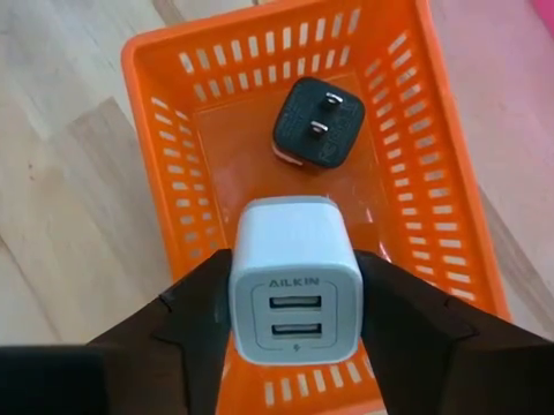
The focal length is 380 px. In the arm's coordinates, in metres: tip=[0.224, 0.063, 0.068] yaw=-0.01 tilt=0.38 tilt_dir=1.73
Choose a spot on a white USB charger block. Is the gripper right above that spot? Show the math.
White USB charger block: pixel (294, 278)
Spot straight below the gripper: (299, 268)
Error right in the image ≈ -0.002 m
Error up in the image ≈ 0.001 m
Image right, in the arm's axes = (cos(yaw), sin(yaw)) = (cos(-0.01), sin(-0.01)) = (1.000, -0.010)
Image up, in the arm's axes = (-sin(yaw), cos(yaw)) = (0.010, 1.000)
Move = error right × image right + error up × image up = -0.002 × (1.000, -0.010) + 0.001 × (0.010, 1.000) = (-0.002, 0.001) m
Goal = tip + move = (0.224, 0.063) + (-0.002, 0.001) = (0.222, 0.064) m
Distance to move = √((-0.002)² + 0.001²) = 0.002 m
Lined up (within 0.02 m)? 0.002 < 0.02, so yes
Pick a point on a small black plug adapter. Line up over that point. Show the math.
Small black plug adapter: pixel (323, 111)
Spot straight below the gripper: (299, 268)
Error right in the image ≈ 0.010 m
Error up in the image ≈ 0.056 m
Image right, in the arm's axes = (cos(yaw), sin(yaw)) = (cos(-0.01), sin(-0.01)) = (1.000, -0.010)
Image up, in the arm's axes = (-sin(yaw), cos(yaw)) = (0.010, 1.000)
Move = error right × image right + error up × image up = 0.010 × (1.000, -0.010) + 0.056 × (0.010, 1.000) = (0.011, 0.056) m
Goal = tip + move = (0.224, 0.063) + (0.011, 0.056) = (0.235, 0.119) m
Distance to move = √(0.011² + 0.056²) = 0.057 m
Lined up already (within 0.02 m)? 0.057 ≥ 0.02, so no
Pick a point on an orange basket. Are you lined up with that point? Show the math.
Orange basket: pixel (215, 68)
Spot straight below the gripper: (299, 268)
Error right in the image ≈ -0.034 m
Error up in the image ≈ 0.076 m
Image right, in the arm's axes = (cos(yaw), sin(yaw)) = (cos(-0.01), sin(-0.01)) = (1.000, -0.010)
Image up, in the arm's axes = (-sin(yaw), cos(yaw)) = (0.010, 1.000)
Move = error right × image right + error up × image up = -0.034 × (1.000, -0.010) + 0.076 × (0.010, 1.000) = (-0.033, 0.076) m
Goal = tip + move = (0.224, 0.063) + (-0.033, 0.076) = (0.191, 0.139) m
Distance to move = √((-0.033)² + 0.076²) = 0.083 m
Lined up (within 0.02 m)? 0.083 ≥ 0.02, so no
